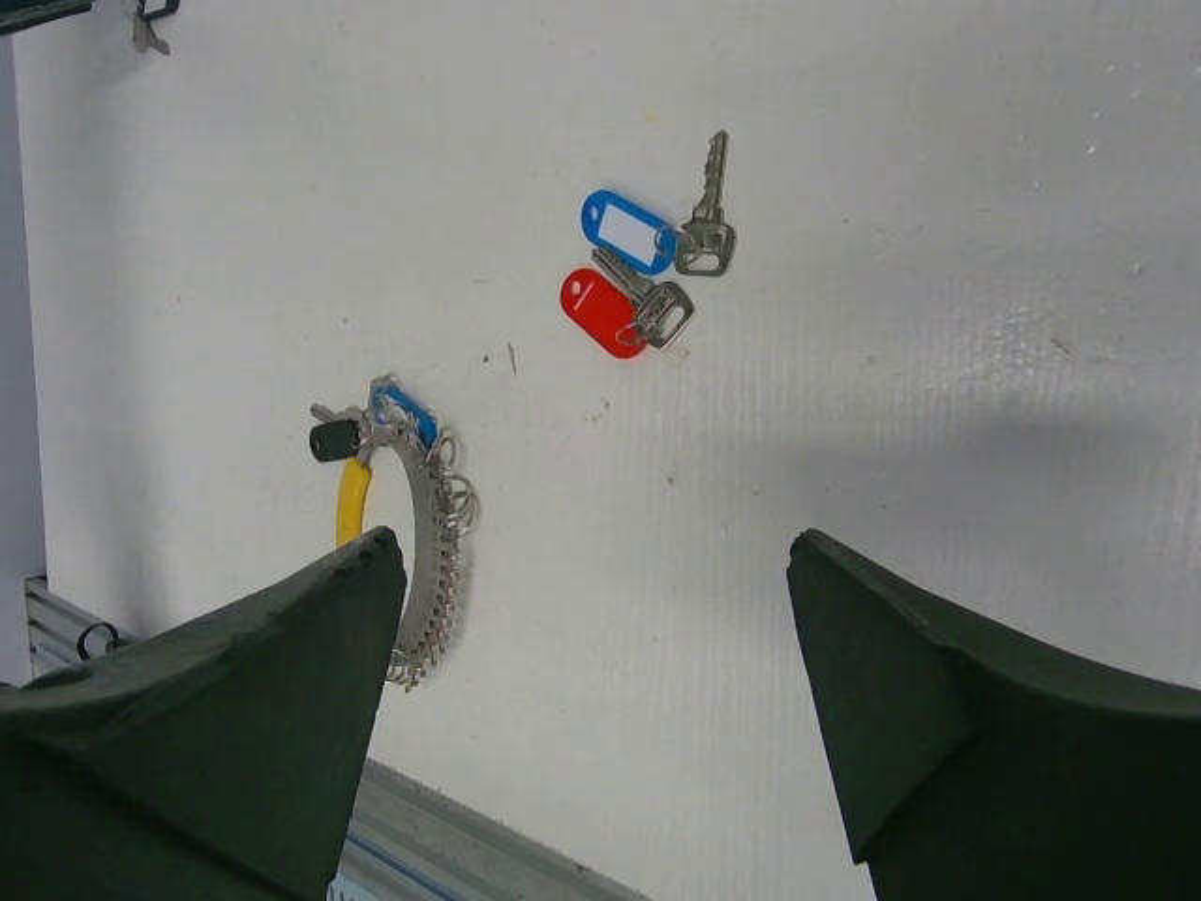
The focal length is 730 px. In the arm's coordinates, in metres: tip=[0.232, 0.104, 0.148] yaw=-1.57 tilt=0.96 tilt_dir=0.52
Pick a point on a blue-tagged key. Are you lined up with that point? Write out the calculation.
Blue-tagged key: pixel (614, 224)
Spot straight below the gripper: (819, 478)
Error right in the picture ≈ -0.086 m
Error up in the picture ≈ 0.098 m
Picture right, in the arm's axes = (cos(yaw), sin(yaw)) = (cos(-1.57), sin(-1.57)) = (0.001, -1.000)
Picture up, in the arm's axes = (-sin(yaw), cos(yaw)) = (1.000, 0.001)
Move = error right × picture right + error up × picture up = -0.086 × (0.001, -1.000) + 0.098 × (1.000, 0.001) = (0.098, 0.086) m
Target = tip + move = (0.232, 0.104) + (0.098, 0.086) = (0.330, 0.190) m
Distance to move = √(0.098² + 0.086²) = 0.130 m
Lined up (within 0.02 m)? 0.130 ≥ 0.02, so no
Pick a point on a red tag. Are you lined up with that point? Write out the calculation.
Red tag: pixel (597, 308)
Spot straight below the gripper: (819, 478)
Error right in the picture ≈ -0.094 m
Error up in the picture ≈ 0.065 m
Picture right, in the arm's axes = (cos(yaw), sin(yaw)) = (cos(-1.57), sin(-1.57)) = (0.001, -1.000)
Picture up, in the arm's axes = (-sin(yaw), cos(yaw)) = (1.000, 0.001)
Move = error right × picture right + error up × picture up = -0.094 × (0.001, -1.000) + 0.065 × (1.000, 0.001) = (0.065, 0.094) m
Target = tip + move = (0.232, 0.104) + (0.065, 0.094) = (0.297, 0.198) m
Distance to move = √(0.065² + 0.094²) = 0.114 m
Lined up (within 0.02 m)? 0.114 ≥ 0.02, so no
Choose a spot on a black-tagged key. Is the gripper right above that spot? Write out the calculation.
Black-tagged key: pixel (334, 442)
Spot straight below the gripper: (819, 478)
Error right in the picture ≈ -0.277 m
Error up in the picture ≈ 0.002 m
Picture right, in the arm's axes = (cos(yaw), sin(yaw)) = (cos(-1.57), sin(-1.57)) = (0.001, -1.000)
Picture up, in the arm's axes = (-sin(yaw), cos(yaw)) = (1.000, 0.001)
Move = error right × picture right + error up × picture up = -0.277 × (0.001, -1.000) + 0.002 × (1.000, 0.001) = (0.002, 0.277) m
Target = tip + move = (0.232, 0.104) + (0.002, 0.277) = (0.234, 0.381) m
Distance to move = √(0.002² + 0.277²) = 0.277 m
Lined up (within 0.02 m)? 0.277 ≥ 0.02, so no
